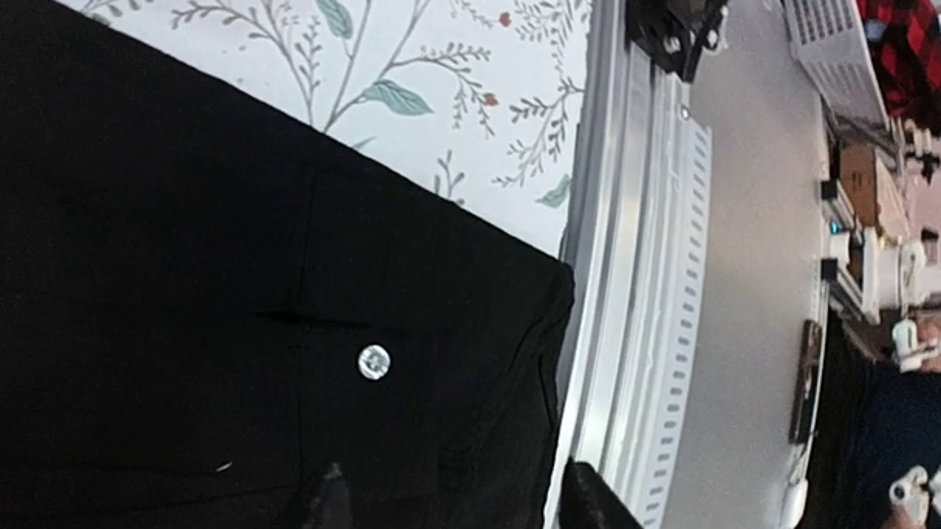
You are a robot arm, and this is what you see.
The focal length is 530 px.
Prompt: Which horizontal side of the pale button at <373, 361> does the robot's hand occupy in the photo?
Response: right

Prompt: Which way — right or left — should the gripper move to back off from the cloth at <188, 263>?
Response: right

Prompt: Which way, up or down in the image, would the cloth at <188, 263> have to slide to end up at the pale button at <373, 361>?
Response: down

